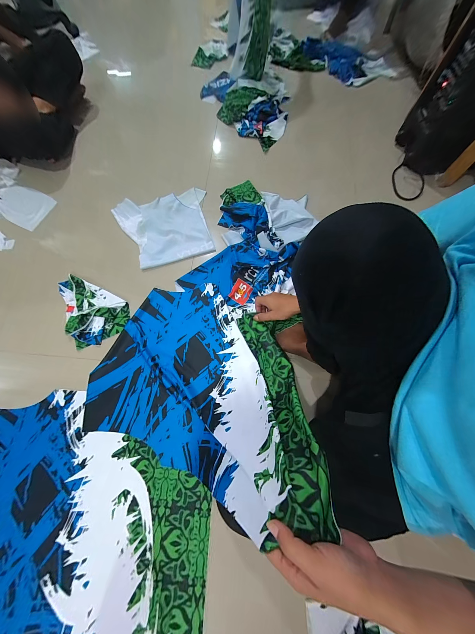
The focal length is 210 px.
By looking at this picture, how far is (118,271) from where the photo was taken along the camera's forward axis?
80.5 centimetres

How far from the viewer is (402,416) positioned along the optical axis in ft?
0.96

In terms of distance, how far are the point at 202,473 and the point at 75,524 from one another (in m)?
0.34

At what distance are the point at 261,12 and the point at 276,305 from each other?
0.93 m

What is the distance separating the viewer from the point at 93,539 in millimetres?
499

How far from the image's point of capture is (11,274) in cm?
74.0

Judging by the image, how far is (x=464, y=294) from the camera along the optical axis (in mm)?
231

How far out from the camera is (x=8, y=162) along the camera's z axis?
861mm

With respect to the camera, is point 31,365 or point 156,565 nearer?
point 156,565

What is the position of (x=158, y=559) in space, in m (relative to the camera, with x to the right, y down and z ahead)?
(-0.185, 0.567, 0.486)

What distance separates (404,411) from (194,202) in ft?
2.87

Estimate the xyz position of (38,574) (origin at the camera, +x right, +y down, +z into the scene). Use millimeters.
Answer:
(-468, 605, 489)

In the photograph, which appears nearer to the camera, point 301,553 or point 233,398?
point 301,553

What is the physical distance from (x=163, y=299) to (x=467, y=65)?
1.15m

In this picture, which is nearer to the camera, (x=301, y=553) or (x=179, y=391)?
(x=301, y=553)

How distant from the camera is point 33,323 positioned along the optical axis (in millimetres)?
682

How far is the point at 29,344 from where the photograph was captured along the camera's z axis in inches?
25.85

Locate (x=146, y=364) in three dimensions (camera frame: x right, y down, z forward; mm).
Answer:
(-273, 142, 625)

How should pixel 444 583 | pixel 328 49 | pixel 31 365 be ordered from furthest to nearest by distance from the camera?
1. pixel 328 49
2. pixel 31 365
3. pixel 444 583

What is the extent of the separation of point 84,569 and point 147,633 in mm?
191

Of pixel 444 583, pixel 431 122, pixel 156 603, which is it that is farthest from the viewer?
pixel 431 122

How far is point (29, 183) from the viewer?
2.866 feet

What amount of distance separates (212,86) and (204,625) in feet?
5.93
